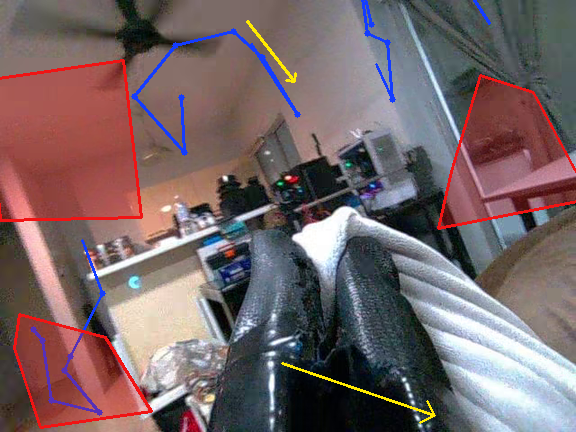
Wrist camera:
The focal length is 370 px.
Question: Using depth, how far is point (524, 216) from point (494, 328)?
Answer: 106.2 centimeters.

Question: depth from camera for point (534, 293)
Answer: 59.4 centimeters.

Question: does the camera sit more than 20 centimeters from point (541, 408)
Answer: No.

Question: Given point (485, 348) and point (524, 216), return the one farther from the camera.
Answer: Point (524, 216).

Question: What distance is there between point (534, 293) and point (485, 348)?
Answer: 62.8 centimeters.

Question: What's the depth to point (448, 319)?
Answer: 9.4 centimeters.

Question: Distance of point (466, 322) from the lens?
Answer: 9.2 centimeters.

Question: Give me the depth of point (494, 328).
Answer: 9.3 centimeters.

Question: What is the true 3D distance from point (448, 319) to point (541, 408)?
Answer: 2.5 centimeters.

